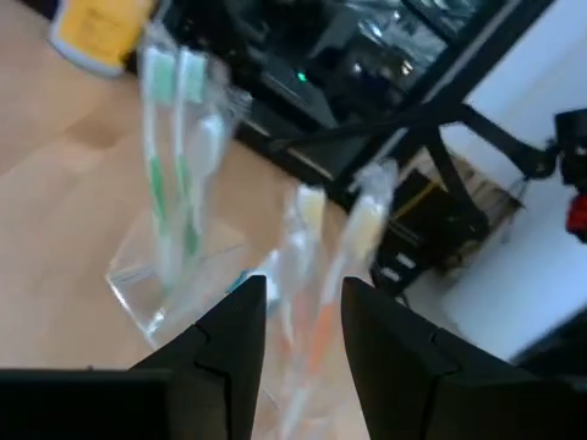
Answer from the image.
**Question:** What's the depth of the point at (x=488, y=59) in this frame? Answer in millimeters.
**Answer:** ~713 mm.

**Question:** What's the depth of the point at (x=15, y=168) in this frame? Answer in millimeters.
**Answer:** ~321 mm.

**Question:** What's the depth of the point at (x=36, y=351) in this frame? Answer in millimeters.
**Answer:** ~220 mm.

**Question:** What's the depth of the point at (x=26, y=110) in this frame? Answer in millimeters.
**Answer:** ~393 mm.

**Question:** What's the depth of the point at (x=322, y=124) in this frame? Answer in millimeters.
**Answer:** ~1140 mm.

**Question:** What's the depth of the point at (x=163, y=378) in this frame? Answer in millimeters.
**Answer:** ~34 mm.

